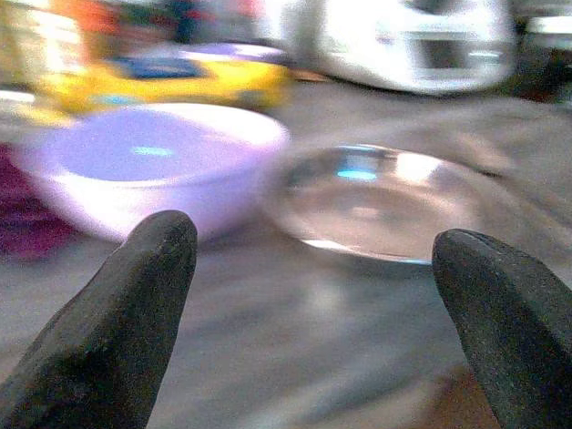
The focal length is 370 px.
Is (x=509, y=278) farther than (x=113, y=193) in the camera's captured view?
No

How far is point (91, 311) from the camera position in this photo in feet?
0.199

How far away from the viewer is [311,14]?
2.294 feet

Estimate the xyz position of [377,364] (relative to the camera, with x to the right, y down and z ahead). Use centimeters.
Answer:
(4.0, 6.6, 16.2)

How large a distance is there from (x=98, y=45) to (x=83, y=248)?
1.165ft

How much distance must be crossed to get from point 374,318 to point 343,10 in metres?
0.564

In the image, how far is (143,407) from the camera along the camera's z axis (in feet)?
0.232

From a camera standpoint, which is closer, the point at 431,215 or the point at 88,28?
the point at 431,215

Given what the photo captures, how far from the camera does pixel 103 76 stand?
1.209 feet

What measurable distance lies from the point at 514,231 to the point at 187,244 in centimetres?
23.9

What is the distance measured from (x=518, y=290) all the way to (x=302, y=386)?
10.8cm

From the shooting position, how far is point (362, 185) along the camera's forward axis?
0.880 ft

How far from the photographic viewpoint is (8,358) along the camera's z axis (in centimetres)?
16.0

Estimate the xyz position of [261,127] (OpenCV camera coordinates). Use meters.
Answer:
(-0.017, -0.063, 0.268)

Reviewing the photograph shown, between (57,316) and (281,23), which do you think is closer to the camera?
(57,316)

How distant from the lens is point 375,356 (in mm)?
166

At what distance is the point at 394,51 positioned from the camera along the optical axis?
545mm
